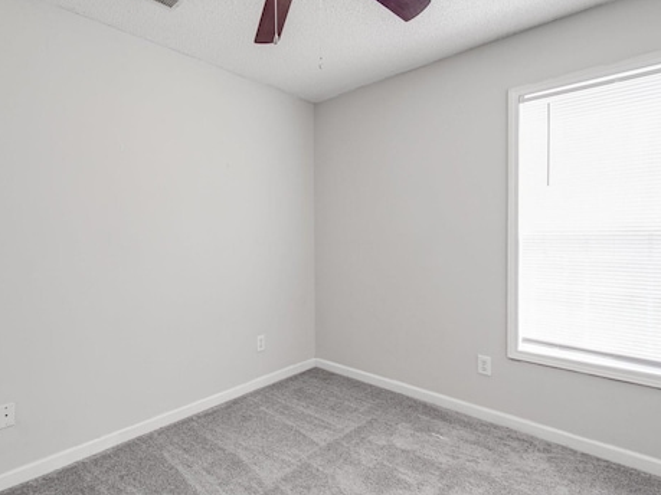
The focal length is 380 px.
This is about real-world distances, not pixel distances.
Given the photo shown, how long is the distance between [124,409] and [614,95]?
3.34m

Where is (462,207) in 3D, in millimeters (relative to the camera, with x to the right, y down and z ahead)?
(892, -277, 2742)

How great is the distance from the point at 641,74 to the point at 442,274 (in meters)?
1.53

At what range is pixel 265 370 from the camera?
3.15 m

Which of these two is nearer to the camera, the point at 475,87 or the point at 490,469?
the point at 490,469

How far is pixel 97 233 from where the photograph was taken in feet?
6.82

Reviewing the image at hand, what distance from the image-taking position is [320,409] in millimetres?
2751

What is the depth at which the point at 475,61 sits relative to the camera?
8.70 ft

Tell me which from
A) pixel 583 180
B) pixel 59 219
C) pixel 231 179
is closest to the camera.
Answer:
pixel 59 219

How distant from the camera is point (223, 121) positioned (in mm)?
2779

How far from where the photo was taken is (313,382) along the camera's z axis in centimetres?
325

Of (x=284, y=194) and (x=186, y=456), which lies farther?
(x=284, y=194)

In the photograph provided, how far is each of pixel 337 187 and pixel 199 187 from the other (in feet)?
4.23

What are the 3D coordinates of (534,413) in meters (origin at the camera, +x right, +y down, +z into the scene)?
(1.23, 1.02, 2.51)

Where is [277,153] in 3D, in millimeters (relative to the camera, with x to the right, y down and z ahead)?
(-476, -814, 3237)

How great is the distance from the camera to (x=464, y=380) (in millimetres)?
2770

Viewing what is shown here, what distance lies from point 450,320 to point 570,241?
895mm

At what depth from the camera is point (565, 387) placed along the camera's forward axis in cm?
240

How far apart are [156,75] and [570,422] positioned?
329 centimetres

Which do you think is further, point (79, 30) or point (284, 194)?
point (284, 194)

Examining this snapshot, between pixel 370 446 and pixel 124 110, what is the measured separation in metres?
2.50

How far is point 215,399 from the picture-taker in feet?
8.96

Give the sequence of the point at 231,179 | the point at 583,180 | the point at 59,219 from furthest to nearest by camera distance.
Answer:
the point at 231,179 > the point at 583,180 > the point at 59,219
